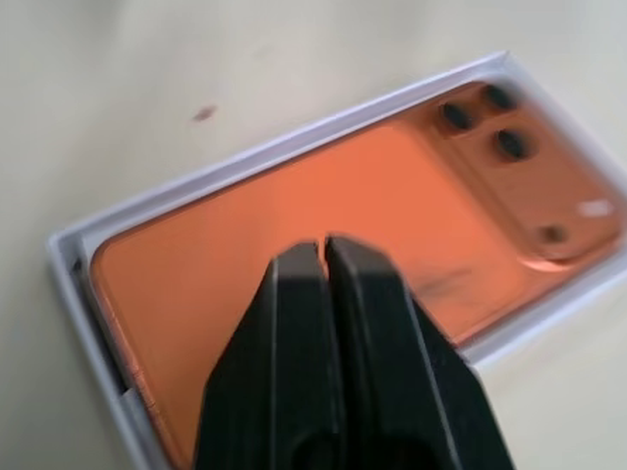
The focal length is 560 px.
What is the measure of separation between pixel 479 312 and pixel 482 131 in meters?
0.072

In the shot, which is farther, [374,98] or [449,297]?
[374,98]

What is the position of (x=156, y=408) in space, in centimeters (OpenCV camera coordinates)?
(-3.7, 4.0, 12.8)

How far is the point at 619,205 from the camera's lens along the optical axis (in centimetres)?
19.0

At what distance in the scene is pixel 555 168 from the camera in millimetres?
194

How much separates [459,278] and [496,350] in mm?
23

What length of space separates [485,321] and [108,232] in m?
0.113

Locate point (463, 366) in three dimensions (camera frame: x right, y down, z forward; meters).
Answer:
(0.018, 0.015, 0.066)

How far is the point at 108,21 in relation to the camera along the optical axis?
22.8 cm

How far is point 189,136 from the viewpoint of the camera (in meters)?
0.206

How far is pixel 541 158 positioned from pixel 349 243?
0.441 ft

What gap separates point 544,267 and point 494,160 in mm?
43

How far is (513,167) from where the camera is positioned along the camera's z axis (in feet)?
0.634

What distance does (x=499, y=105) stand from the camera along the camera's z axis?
0.682 ft

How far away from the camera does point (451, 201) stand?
18.3 cm

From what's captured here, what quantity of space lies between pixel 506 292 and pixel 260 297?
112 mm

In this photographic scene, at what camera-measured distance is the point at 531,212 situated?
0.602 ft

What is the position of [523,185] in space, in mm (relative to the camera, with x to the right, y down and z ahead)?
(70, -17, 189)

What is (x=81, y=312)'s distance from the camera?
154 millimetres
